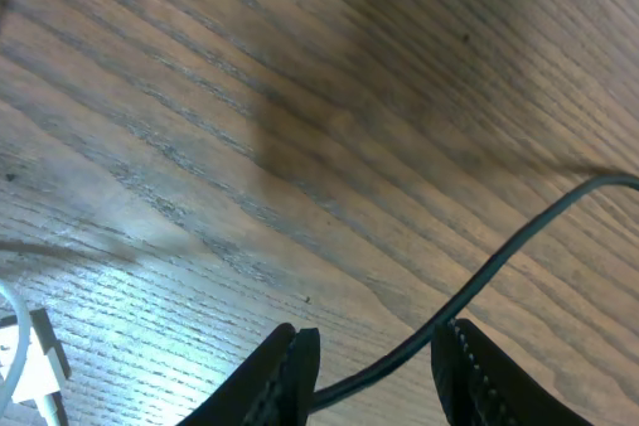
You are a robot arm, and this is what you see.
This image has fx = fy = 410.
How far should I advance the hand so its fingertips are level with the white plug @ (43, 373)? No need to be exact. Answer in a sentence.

Counting only the direction the gripper points, the white plug @ (43, 373) is ahead of the jaw tips by 1 inch.

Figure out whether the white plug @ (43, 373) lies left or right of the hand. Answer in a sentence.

Compared with the jaws, the white plug @ (43, 373) is off to the left.

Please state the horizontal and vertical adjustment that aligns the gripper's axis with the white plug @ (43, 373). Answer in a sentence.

The in-plane displacement from the gripper axis to the white plug @ (43, 373) amounts to 4.2 inches to the left and 1.5 inches down.

